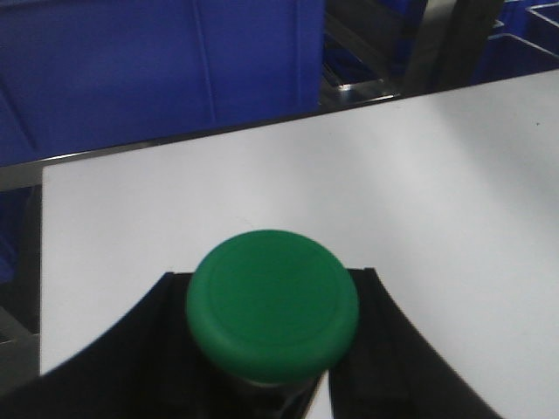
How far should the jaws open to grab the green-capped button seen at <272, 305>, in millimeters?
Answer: 35 millimeters
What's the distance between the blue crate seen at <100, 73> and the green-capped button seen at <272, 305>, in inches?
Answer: 15.6 inches
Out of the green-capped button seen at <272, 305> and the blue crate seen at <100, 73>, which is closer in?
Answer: the green-capped button
